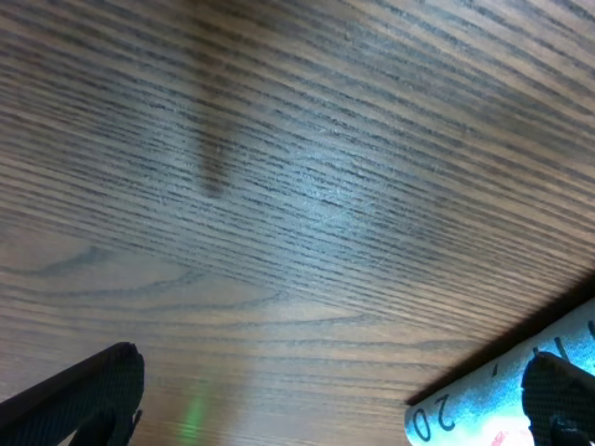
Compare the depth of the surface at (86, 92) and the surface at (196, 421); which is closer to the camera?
the surface at (86, 92)
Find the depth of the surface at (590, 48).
approximately 82 mm
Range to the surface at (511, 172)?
approximately 104 mm
